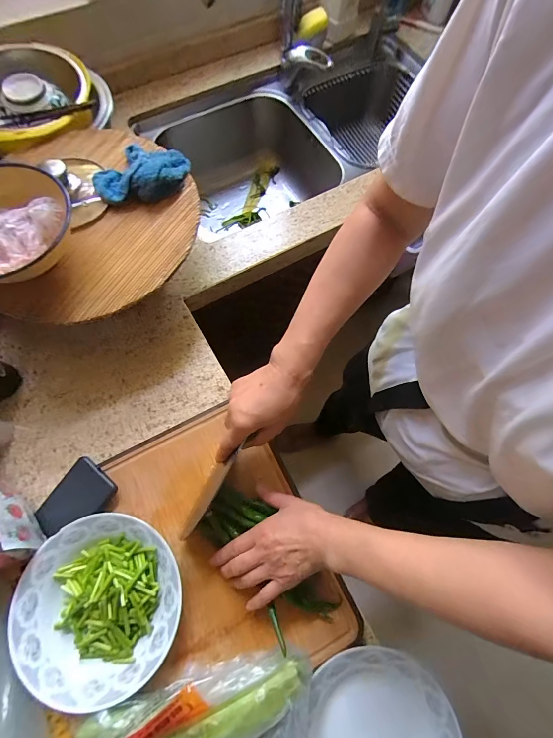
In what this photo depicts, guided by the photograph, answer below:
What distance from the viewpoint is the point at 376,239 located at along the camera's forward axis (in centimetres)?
36.1

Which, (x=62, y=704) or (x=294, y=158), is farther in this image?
(x=294, y=158)

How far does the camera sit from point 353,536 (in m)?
0.341

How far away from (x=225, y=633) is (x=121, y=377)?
1.292 ft

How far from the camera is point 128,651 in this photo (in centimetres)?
38.8

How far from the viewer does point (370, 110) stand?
915mm

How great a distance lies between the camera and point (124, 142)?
1.794 ft

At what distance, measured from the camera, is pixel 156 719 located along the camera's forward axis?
0.330 m

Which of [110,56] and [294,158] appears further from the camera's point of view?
[294,158]

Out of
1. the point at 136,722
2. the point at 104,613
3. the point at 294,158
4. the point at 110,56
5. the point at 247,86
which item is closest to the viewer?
the point at 136,722

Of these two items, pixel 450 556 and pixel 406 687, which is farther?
pixel 406 687

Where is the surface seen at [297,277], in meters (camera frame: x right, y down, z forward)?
(0.055, -0.243, 0.863)

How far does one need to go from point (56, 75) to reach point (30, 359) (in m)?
0.552

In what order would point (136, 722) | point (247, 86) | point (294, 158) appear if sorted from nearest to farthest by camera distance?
point (136, 722), point (247, 86), point (294, 158)

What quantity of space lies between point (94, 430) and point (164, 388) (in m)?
0.122

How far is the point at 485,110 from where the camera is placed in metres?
0.205

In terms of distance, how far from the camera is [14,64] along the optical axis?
573mm

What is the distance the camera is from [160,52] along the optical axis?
0.723 meters

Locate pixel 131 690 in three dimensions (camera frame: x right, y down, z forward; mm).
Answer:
(-163, 361, 365)

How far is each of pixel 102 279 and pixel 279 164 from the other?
2.277 ft

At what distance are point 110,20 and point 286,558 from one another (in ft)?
3.419

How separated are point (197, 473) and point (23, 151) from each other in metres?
0.601

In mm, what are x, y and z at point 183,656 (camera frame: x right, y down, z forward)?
(-116, 358, 404)
